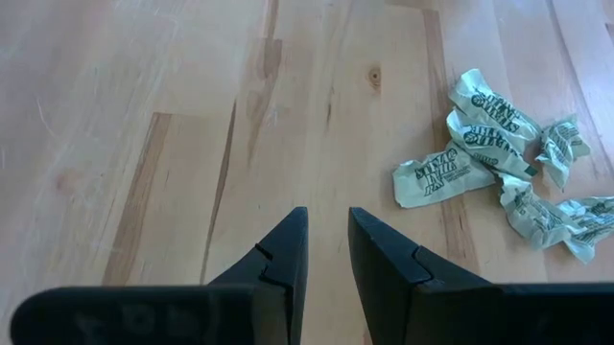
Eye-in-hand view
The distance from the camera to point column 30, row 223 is 14.8 cm.
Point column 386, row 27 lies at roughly 21.5 cm from the camera.
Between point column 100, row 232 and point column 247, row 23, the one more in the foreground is point column 100, row 232.
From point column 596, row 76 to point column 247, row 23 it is 24.2 cm.
